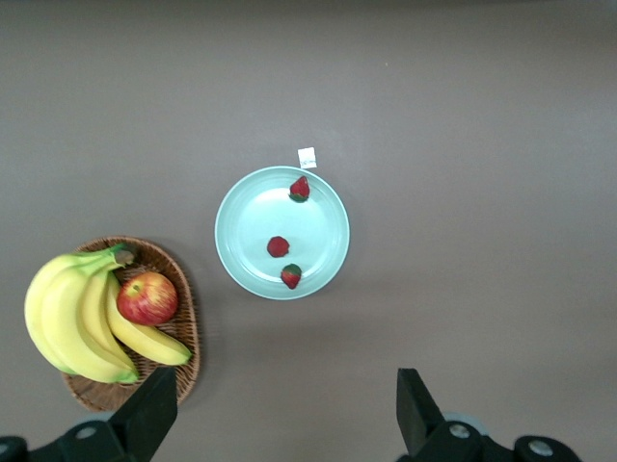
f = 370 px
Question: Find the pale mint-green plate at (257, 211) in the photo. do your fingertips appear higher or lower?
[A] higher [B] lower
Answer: [B] lower

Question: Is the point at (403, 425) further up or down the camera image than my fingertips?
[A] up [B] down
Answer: [B] down

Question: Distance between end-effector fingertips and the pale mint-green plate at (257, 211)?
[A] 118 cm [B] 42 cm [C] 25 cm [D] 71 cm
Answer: [B] 42 cm

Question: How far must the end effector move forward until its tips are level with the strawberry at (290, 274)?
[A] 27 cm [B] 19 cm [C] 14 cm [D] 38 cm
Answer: [D] 38 cm

